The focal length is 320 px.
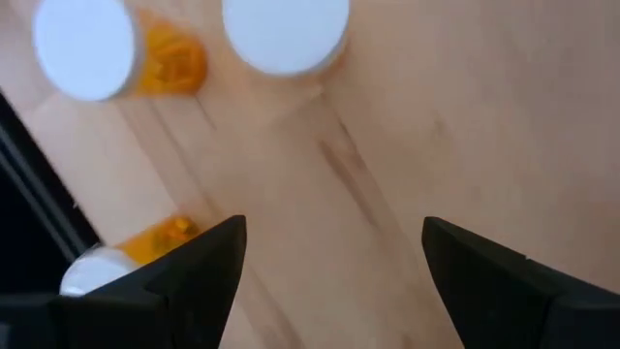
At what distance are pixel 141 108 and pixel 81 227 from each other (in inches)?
4.00

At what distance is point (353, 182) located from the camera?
7.21 inches

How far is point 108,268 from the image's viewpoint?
14.9cm

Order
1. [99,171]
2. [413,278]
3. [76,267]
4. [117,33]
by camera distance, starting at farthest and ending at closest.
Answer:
[99,171], [413,278], [76,267], [117,33]

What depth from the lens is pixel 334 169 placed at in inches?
7.21

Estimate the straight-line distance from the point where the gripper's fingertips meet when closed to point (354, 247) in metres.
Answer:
0.087

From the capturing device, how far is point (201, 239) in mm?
82

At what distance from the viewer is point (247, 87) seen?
0.182 metres

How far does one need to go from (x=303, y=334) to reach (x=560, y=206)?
0.562 ft

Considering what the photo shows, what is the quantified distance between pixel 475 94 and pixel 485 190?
5.2cm

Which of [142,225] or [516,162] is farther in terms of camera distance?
[142,225]

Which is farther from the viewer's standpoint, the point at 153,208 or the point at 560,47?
the point at 153,208

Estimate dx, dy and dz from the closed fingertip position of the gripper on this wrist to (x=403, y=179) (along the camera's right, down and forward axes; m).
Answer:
(0.043, -0.016, 0.069)

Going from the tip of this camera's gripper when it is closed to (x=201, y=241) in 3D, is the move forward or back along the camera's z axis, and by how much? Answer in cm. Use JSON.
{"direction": "back", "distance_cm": 2.8}

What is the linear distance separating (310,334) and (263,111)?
0.149m

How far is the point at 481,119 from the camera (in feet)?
0.541

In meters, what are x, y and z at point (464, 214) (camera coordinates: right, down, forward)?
(0.088, 0.022, 0.176)

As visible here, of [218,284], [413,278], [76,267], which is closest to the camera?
[218,284]

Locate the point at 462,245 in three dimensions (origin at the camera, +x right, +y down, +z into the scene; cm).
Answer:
(4.0, 1.8, 8.2)

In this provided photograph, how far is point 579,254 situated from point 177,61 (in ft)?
0.777

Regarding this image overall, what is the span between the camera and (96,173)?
0.690 feet

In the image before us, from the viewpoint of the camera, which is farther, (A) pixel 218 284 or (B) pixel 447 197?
(B) pixel 447 197

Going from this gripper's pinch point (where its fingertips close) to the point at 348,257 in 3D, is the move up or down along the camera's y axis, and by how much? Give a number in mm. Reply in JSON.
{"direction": "down", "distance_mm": 31}

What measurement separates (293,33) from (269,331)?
0.189m

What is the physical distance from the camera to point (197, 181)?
0.199 m

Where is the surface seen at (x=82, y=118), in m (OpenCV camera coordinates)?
(-0.148, -0.038, 0.203)

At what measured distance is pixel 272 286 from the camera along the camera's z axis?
0.206 m
